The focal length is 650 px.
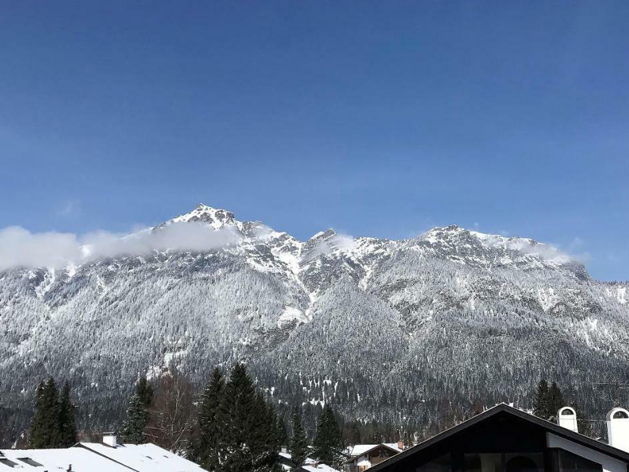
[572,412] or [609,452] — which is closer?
[609,452]

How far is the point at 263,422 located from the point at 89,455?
20.0 metres

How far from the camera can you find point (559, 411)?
25105mm

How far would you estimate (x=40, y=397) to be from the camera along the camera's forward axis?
7674 cm

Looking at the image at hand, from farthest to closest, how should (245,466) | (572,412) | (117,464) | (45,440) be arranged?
(45,440), (245,466), (117,464), (572,412)

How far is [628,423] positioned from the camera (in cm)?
2370

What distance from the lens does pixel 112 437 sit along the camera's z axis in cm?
5131

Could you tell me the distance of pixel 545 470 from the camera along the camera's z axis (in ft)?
63.4

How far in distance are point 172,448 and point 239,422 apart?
19.6m

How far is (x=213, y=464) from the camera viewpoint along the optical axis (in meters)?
59.7

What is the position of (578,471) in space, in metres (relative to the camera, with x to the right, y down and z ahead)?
(8.04, 7.19, 19.35)

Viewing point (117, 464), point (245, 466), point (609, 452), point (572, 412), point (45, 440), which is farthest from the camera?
point (45, 440)

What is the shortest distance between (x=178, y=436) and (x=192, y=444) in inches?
137

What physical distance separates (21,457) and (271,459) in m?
27.3

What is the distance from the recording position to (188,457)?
7347 cm

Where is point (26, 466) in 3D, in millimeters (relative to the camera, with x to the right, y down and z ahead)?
(-16023, 12847, 36936)

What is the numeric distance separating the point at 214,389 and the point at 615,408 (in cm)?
5378

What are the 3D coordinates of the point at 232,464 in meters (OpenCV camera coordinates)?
(-7.24, 20.31, 57.83)

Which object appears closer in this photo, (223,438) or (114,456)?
(114,456)

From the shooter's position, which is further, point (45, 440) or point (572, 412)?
point (45, 440)

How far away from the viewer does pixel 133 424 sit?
79556 millimetres

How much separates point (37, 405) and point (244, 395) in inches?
1178

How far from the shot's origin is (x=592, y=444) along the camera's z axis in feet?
62.9
